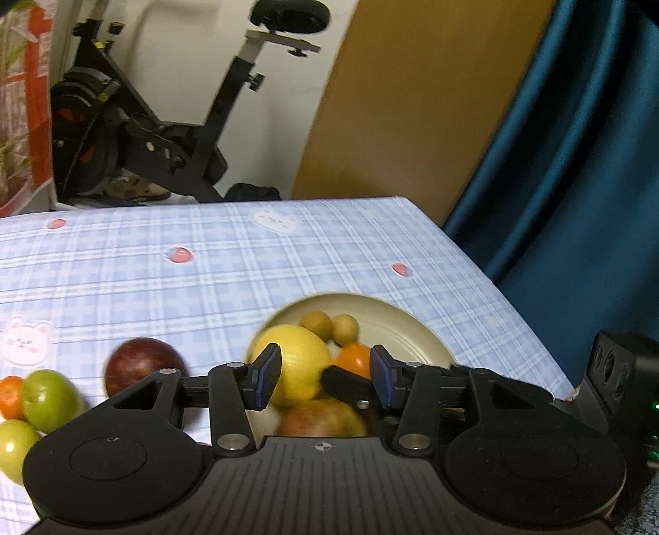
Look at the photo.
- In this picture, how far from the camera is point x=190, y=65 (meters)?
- 0.846 meters.
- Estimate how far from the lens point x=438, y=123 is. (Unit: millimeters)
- 459 millimeters.
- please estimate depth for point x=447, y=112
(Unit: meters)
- 0.444 meters.
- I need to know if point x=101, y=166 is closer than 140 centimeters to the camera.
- Yes.
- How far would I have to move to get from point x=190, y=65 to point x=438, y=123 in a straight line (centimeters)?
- 93.2 centimeters.
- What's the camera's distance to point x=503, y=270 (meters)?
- 0.522 meters.
